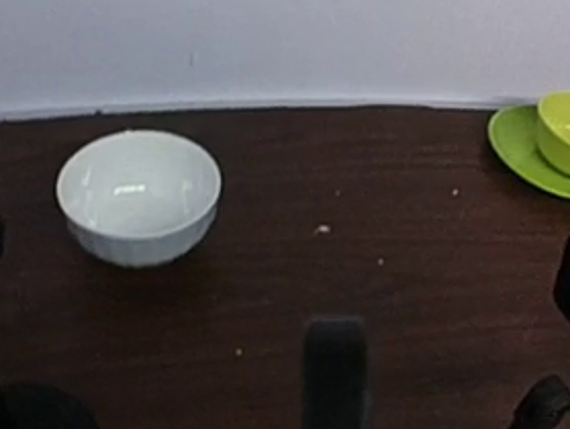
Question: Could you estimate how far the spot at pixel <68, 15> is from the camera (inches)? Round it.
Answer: Roughly 24 in from the viewpoint.

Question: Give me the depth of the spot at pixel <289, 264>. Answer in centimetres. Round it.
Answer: Estimated at 54 cm.

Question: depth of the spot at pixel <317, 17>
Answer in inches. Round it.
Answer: Maybe 26 in.

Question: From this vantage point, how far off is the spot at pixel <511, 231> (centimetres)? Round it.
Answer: Its depth is about 59 cm.

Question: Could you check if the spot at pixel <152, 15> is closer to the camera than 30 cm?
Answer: No.

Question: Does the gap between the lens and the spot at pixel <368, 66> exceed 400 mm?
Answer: Yes.

